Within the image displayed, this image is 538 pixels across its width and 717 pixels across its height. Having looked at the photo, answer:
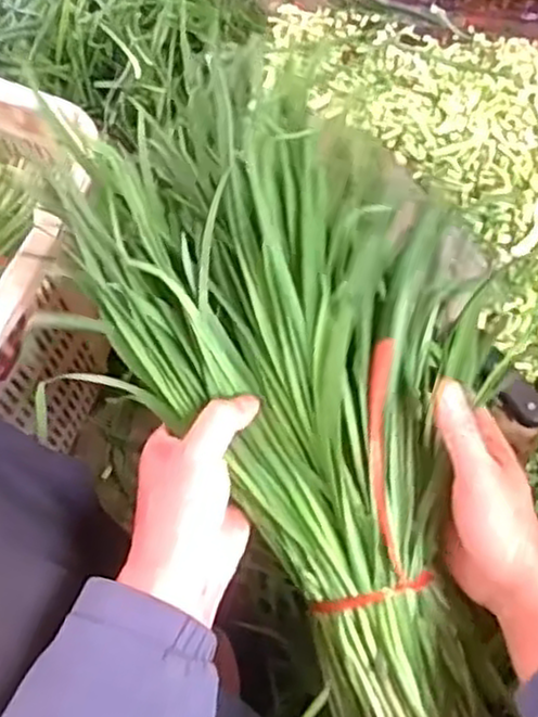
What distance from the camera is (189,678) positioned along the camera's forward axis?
1.477 ft

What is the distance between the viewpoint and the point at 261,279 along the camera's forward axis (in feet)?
1.656

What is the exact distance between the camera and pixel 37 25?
109.3cm

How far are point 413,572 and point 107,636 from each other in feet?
0.620

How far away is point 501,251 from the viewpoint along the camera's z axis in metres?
0.705

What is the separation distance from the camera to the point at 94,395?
0.983m

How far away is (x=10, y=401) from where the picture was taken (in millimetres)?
743

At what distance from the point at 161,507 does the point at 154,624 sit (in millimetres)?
66

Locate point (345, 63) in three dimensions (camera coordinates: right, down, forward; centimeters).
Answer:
(8.5, -32.6, 84.5)

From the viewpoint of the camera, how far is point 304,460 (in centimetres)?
50.4

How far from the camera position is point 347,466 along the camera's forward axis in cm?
49.2

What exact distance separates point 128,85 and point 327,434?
724mm

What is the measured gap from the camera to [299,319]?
0.491m

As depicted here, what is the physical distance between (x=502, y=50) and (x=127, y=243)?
53.1 cm

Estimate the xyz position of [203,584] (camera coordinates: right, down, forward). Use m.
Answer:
(-0.038, 0.132, 0.480)

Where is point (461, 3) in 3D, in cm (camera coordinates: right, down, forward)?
(30.8, -56.7, 120.8)

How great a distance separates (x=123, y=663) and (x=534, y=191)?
0.520 metres

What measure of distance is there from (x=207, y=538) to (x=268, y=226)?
19.6 centimetres
